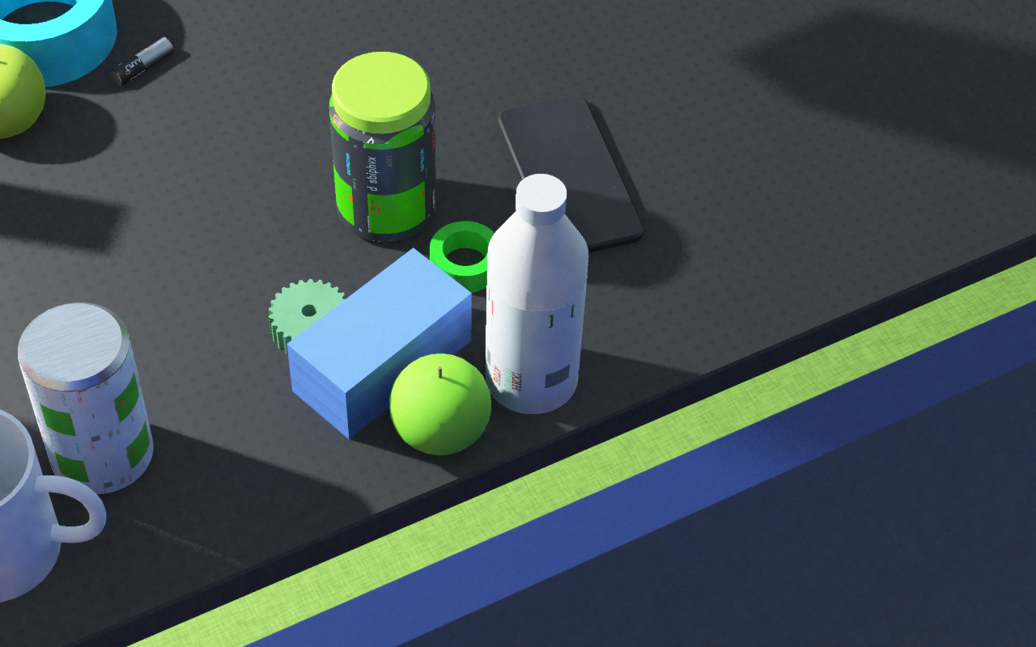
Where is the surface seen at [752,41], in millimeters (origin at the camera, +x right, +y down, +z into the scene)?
(182, -219, 1481)

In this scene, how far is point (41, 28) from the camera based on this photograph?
1402 mm

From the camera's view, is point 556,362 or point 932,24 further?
point 932,24

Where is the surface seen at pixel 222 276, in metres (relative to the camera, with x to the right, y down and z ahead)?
(-0.206, -0.033, 1.326)

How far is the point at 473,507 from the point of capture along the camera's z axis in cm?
220.9

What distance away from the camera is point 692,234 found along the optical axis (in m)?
1.360

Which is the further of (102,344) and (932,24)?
(932,24)

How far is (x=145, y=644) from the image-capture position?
6.861 ft

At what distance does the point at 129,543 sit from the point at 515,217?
0.317 m

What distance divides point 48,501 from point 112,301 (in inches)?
7.81

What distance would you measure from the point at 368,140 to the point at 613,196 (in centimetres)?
20.2

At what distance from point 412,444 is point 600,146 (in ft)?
0.997

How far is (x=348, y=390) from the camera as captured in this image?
1.205 meters

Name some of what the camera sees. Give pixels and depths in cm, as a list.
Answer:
- can [87, 395]: 112.7 cm
- bottle [535, 301]: 116.6 cm

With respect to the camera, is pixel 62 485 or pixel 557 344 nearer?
pixel 62 485

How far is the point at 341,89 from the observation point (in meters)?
1.262

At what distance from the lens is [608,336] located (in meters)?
1.302

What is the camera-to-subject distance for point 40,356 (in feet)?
3.706
